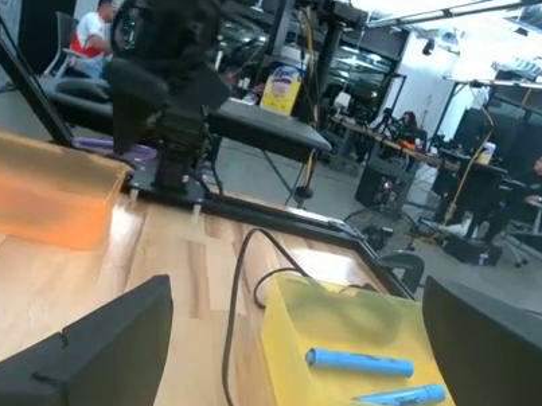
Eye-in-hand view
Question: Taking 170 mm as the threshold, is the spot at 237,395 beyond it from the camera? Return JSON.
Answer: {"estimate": true}

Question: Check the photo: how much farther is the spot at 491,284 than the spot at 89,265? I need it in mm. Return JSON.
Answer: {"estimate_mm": 3515}

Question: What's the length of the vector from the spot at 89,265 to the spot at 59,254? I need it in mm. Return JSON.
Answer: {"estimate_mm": 36}

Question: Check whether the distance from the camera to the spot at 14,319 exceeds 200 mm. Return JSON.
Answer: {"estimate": true}

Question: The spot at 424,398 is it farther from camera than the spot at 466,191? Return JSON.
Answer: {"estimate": false}

